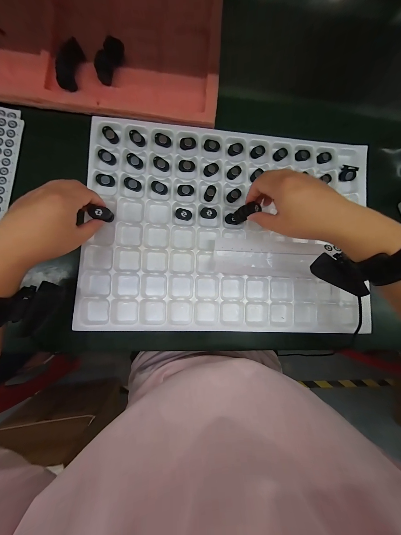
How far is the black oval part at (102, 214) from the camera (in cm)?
27.8
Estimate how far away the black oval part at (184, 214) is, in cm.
32.7
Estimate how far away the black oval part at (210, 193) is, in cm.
33.3
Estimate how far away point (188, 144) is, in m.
0.33
